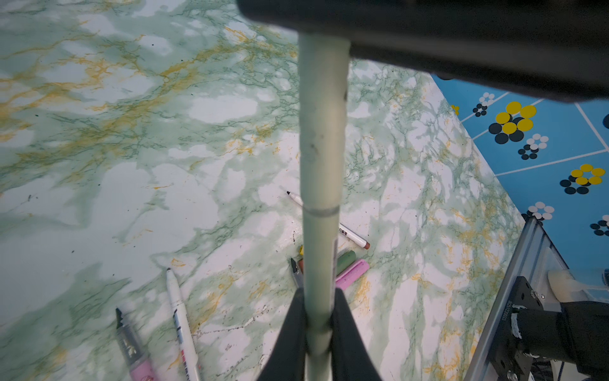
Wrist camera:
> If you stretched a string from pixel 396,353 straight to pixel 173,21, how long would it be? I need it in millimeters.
493 mm
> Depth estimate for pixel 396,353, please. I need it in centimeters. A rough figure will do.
26 cm
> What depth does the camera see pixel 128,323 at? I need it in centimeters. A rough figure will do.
17 cm
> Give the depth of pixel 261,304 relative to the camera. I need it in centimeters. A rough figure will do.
22 cm
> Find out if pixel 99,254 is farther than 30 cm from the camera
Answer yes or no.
No
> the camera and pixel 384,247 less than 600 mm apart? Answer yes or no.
Yes
